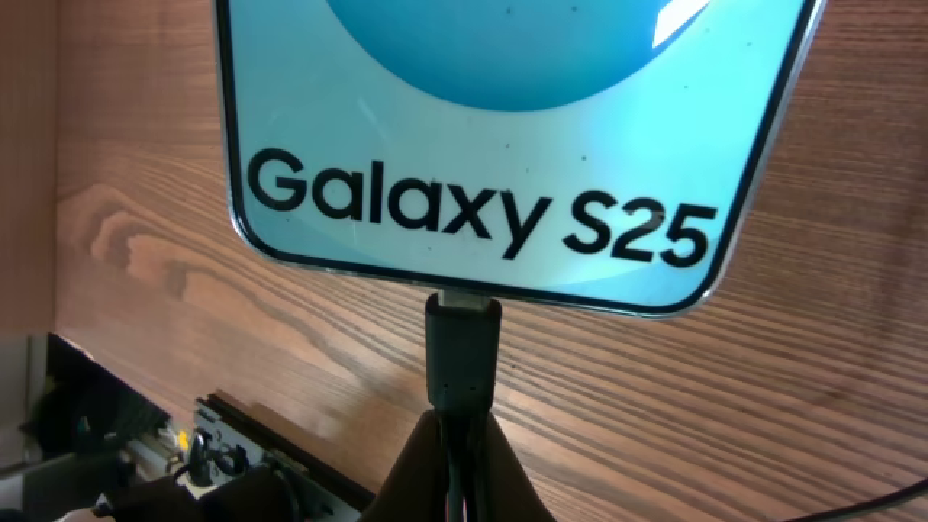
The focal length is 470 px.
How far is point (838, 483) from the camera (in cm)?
22.6
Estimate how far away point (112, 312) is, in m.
0.59
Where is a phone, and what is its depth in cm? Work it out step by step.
Location: (498, 147)
Edges: (226, 158), (766, 158)
Size in the image = 766 − 226 = 540 px
Real size ≈ 7.0 cm
Depth = focal length × real size ÷ size in the image = 470 × 7.0 ÷ 540 = 6.1 cm
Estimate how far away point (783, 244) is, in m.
0.23
